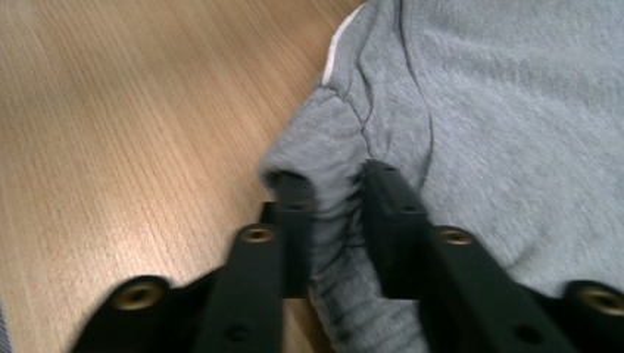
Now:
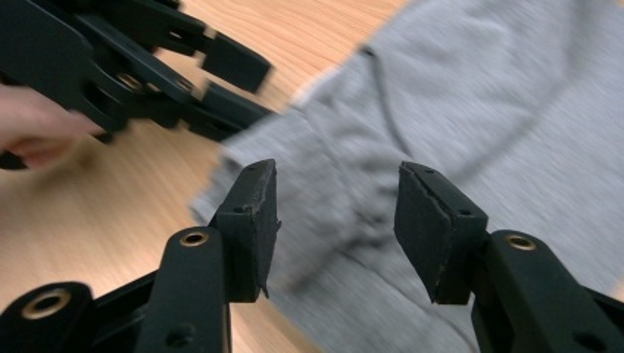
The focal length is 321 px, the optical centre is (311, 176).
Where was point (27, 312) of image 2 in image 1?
on the gripper
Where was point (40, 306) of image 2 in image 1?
on the gripper
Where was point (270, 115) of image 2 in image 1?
moved
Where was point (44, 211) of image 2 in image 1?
[126, 147]
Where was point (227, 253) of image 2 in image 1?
on the gripper
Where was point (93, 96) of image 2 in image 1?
moved
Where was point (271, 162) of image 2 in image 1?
moved
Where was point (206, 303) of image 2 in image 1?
on the gripper
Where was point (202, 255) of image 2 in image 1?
on the gripper
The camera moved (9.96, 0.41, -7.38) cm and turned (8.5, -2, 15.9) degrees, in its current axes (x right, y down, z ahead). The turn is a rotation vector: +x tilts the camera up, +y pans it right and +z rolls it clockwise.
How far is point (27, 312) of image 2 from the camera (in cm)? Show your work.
Match in image 1: it moves with the camera, so can't triangulate
Estimated depth ≈ 5.3 cm
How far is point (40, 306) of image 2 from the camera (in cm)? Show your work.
Match in image 1: it moves with the camera, so can't triangulate
Estimated depth ≈ 5.5 cm
